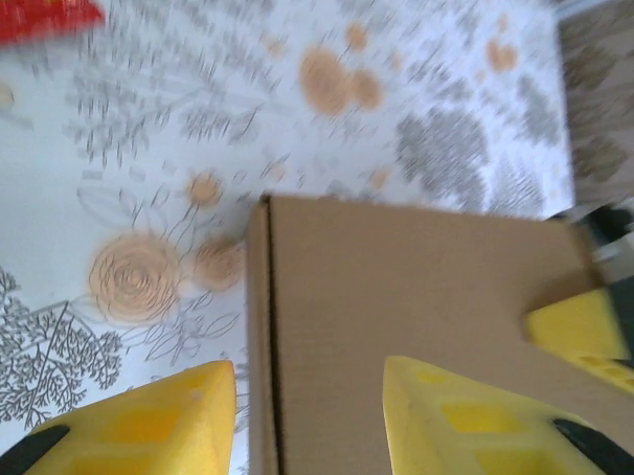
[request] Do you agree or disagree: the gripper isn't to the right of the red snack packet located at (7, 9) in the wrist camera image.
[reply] disagree
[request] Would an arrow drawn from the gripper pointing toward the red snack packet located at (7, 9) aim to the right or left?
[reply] left
